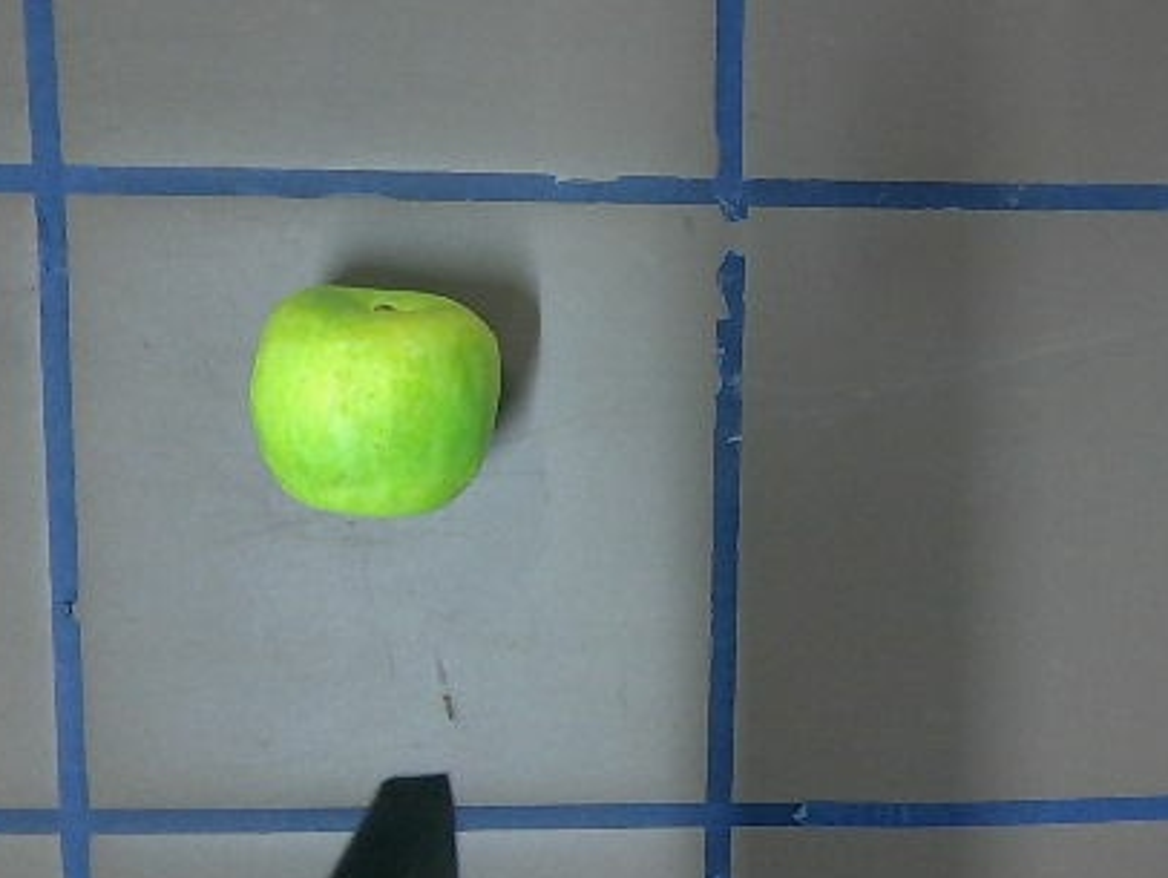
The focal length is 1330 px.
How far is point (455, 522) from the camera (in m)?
0.492
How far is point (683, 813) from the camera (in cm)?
51.1
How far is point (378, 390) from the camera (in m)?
0.411
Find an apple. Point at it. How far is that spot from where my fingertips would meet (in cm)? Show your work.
Where the fingertips would meet: at (853, 797), depth ≈ 16.0 cm
Apple: at (375, 384), depth ≈ 41.1 cm
Ahead = object depth - fingertip depth = 41.1 - 16.0 = 25.1 cm
Right of the fingertips ≈ -12.8 cm
Down from the fingertips ≈ -3.7 cm
Straight-line distance = sqrt(ahead^2 + right^2 + down^2) = sqrt(25.1^2 + (-12.8)^2 + (-3.7)^2) = 28.4 cm
